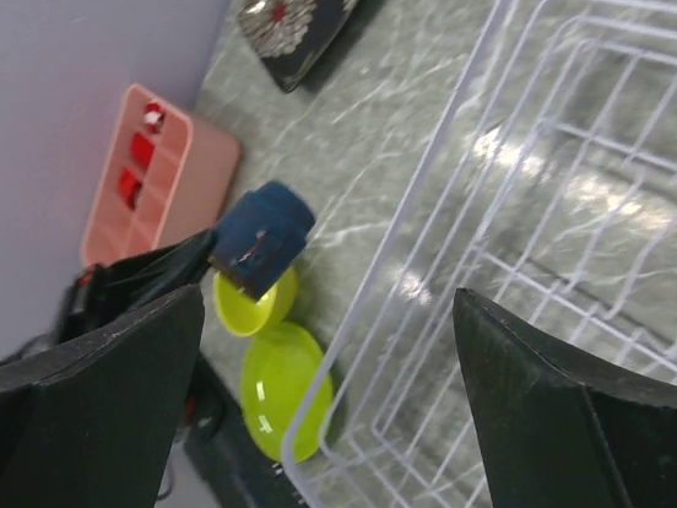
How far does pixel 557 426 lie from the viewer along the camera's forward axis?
77 mm

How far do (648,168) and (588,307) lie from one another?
0.347 ft

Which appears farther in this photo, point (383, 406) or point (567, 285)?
point (383, 406)

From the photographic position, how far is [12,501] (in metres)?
0.070

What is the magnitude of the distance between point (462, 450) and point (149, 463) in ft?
1.153

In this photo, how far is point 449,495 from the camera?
0.414m

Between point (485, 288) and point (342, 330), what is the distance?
132 mm

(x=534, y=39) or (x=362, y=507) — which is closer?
(x=534, y=39)

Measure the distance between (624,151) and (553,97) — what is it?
0.072 metres

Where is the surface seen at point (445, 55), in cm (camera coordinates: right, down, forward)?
(10.1, -18.7, 44.7)

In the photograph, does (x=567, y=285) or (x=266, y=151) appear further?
(x=266, y=151)

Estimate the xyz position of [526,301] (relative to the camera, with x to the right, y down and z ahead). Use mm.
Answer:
(149, 37, 380)

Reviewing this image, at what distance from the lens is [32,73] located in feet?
2.145

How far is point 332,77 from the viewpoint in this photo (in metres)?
0.549

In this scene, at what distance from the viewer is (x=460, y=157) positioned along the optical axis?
43.0cm

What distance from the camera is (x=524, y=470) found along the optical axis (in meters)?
0.092

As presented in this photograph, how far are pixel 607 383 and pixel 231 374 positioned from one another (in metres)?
0.608

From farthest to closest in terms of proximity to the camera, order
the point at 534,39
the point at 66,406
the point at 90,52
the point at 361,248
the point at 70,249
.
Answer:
the point at 70,249 → the point at 90,52 → the point at 361,248 → the point at 534,39 → the point at 66,406

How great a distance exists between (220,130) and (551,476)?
62.5 centimetres

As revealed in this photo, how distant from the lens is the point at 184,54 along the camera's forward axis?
2.507ft

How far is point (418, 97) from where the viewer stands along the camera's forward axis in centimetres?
46.6

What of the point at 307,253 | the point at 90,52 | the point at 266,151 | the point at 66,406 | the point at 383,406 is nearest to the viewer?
the point at 66,406

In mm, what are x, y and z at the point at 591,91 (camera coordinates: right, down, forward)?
(192, -123, 357)
